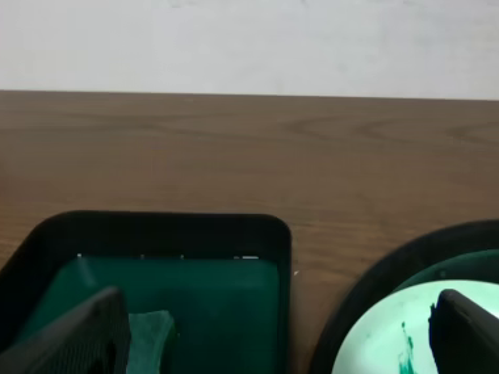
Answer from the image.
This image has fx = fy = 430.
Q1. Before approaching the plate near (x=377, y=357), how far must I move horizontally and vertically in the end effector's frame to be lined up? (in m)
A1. 0.059 to the right / 0.146 down

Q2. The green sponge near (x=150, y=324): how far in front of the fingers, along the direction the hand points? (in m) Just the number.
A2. 0.112

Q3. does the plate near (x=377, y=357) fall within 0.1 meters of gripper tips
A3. no

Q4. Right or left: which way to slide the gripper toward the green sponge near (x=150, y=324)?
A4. left

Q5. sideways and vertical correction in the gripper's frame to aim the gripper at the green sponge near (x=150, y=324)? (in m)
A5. 0.076 to the left / 0.126 down

